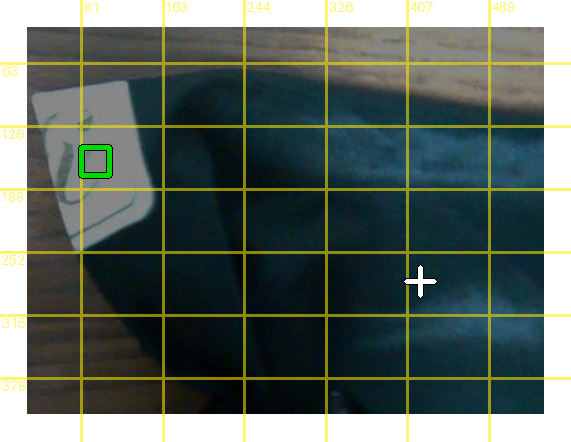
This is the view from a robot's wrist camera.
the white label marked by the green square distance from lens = 10 centimeters
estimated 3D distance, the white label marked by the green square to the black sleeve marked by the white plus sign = 8 centimeters
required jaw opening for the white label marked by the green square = 2 centimeters
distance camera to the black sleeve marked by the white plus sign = 11 centimeters
